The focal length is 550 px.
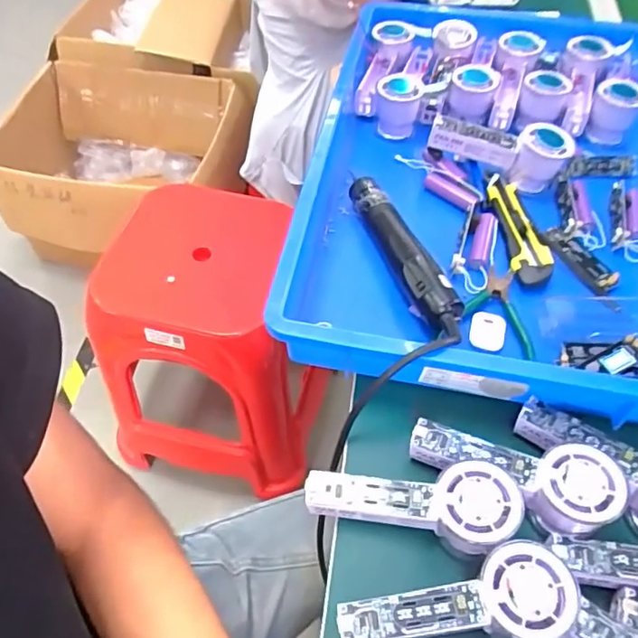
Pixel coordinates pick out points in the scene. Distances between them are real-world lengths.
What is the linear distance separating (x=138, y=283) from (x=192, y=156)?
0.930m

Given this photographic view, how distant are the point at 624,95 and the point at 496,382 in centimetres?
44.7

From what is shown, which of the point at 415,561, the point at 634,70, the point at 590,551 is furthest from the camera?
the point at 634,70

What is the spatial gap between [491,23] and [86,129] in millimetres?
1360

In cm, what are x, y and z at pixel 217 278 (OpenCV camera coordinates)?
(-16.2, -6.4, 88.6)

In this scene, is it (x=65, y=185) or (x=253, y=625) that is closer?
(x=253, y=625)

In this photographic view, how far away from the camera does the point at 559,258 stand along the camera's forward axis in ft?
1.855

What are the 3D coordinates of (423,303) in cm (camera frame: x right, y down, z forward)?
(9.4, -1.4, 49.7)

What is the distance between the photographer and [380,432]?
0.474 metres

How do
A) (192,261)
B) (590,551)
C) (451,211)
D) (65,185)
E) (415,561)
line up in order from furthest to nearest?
(65,185) → (192,261) → (451,211) → (415,561) → (590,551)

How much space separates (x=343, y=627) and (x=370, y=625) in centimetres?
1.8

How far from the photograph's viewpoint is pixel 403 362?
42.9cm

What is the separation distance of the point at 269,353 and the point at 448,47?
1.683 ft

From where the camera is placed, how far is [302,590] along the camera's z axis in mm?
571

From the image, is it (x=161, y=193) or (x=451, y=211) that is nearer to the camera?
(x=451, y=211)

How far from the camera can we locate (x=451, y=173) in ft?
2.059

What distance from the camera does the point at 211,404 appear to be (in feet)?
4.961

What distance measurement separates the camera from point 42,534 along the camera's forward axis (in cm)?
28.9

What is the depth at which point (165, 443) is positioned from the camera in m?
1.085

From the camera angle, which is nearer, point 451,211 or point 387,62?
point 451,211

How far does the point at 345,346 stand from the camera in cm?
43.6

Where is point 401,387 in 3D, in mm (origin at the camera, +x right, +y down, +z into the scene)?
(73, 61, 492)

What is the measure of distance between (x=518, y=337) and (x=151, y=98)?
1455 mm
